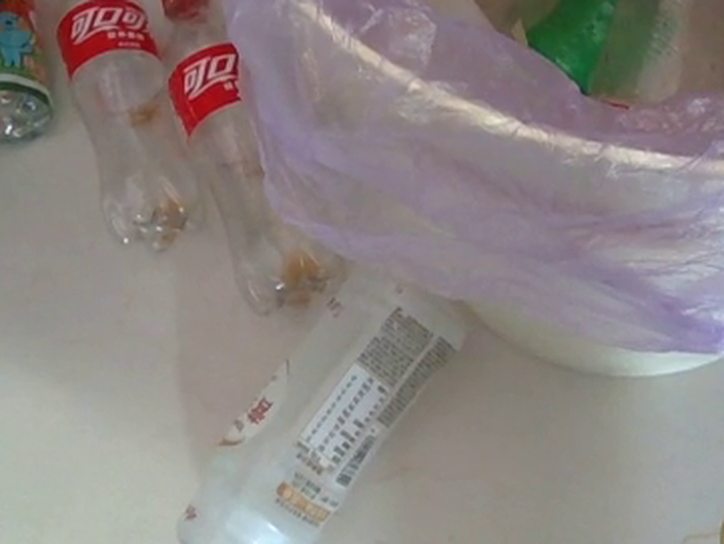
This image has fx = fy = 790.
**Question:** The point at x=67, y=370: more than 31 centimetres from the lens or not?
**Answer:** yes

**Question:** please estimate depth for the point at x=456, y=257
No need to be exact.
**Answer:** 19 centimetres

**Question:** Range to the point at x=293, y=478? No need to be exact.
**Answer:** 37 centimetres

**Question:** quick q: the point at x=624, y=251 farther from cam than the point at x=133, y=269?
**Answer:** no

**Question:** What depth does the camera see the point at x=684, y=213 at? No need to be exact.
**Answer:** 14 centimetres

**Question:** Looking at this photo, what's the depth of the point at x=522, y=486? No need to be exact.
**Answer:** 41 centimetres

**Question:** what's the real distance the point at x=522, y=486 to the point at x=67, y=370
No need to be exact.
**Answer:** 28 centimetres

